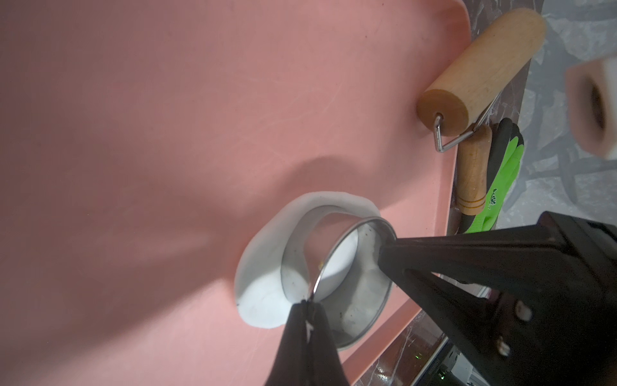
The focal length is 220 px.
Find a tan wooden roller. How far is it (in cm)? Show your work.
Location: (470, 83)
Edge pixels: (463, 51), (502, 89)
Apparent size = √((502 - 463)² + (89 - 51)²) = 54 px
Actual size ≈ 3.7 cm
Depth = focal length × actual size / apparent size = 220 × 3.7 / 54 = 15.1 cm
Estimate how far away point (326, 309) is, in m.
0.139
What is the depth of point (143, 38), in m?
0.071
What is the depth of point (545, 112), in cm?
41.2
